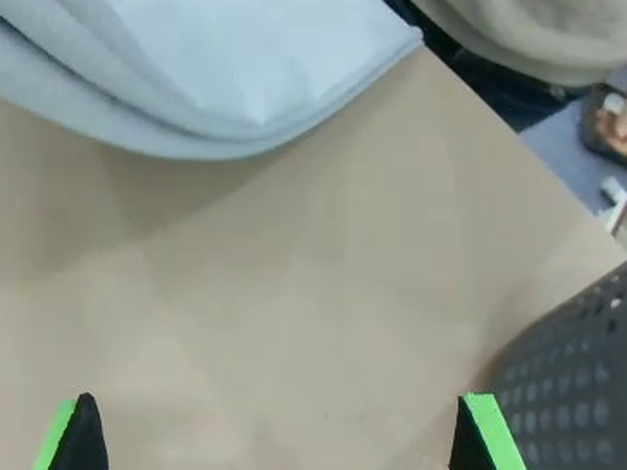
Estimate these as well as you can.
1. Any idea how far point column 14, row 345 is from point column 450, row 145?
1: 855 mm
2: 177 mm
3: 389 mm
3
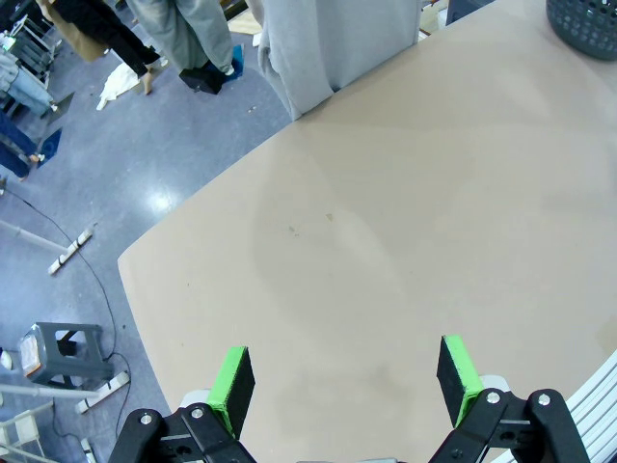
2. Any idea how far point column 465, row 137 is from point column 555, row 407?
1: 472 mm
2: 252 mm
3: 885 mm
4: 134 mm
1
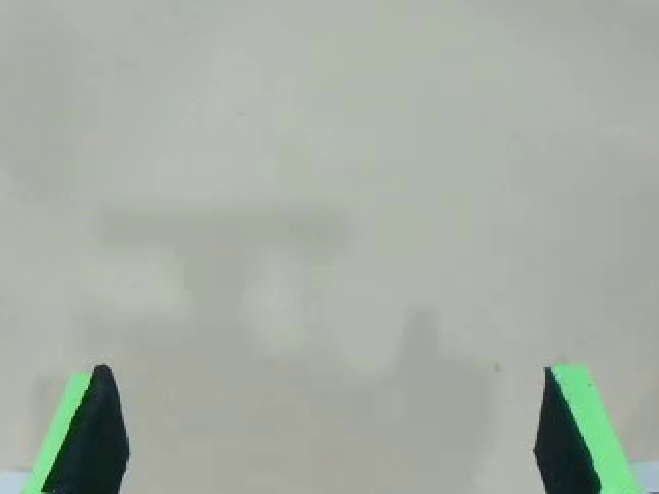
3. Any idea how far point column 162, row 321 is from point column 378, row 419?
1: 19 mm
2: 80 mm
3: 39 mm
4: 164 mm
2
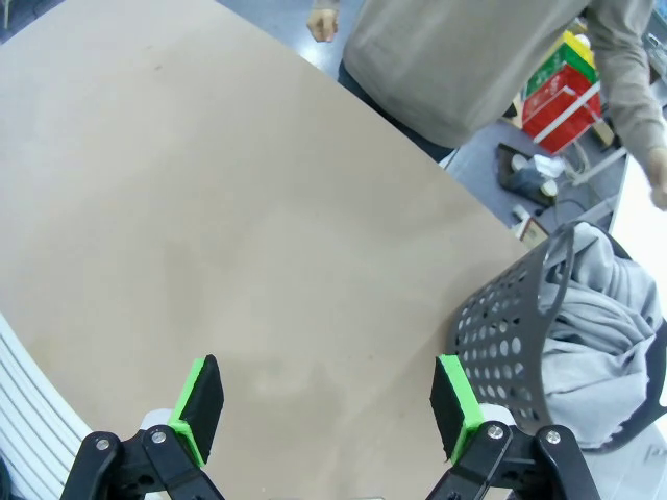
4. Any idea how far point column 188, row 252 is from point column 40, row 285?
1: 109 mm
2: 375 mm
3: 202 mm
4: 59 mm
3
